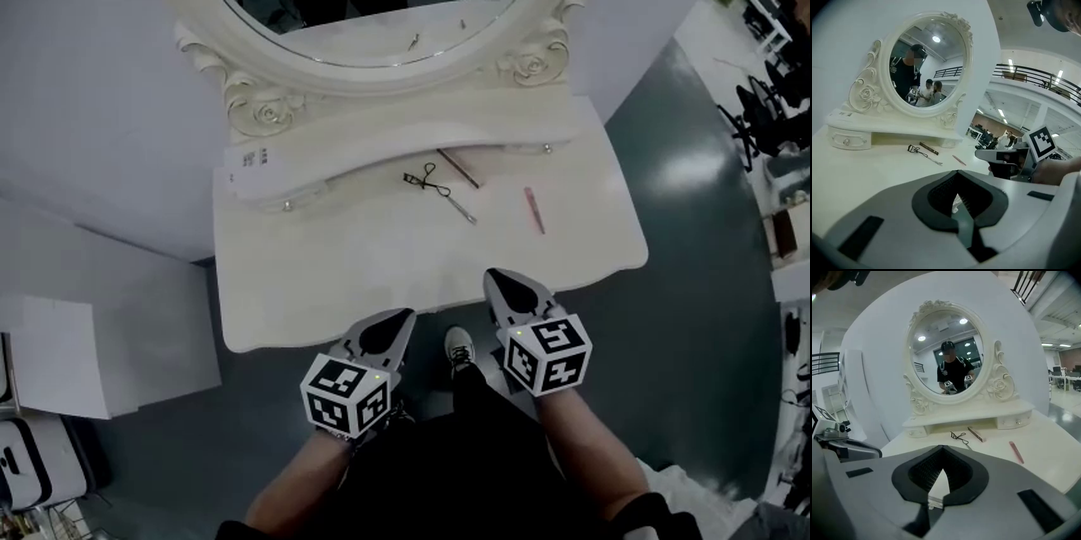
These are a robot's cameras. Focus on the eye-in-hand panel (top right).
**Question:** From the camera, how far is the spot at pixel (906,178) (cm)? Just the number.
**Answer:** 23.0

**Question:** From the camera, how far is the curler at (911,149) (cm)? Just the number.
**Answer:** 36.6

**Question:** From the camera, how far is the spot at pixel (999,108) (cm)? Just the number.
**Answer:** 369.0

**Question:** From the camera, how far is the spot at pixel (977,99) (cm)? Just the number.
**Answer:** 74.8

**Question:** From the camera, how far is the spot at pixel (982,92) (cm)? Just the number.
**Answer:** 75.2

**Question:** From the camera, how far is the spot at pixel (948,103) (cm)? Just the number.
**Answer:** 52.7

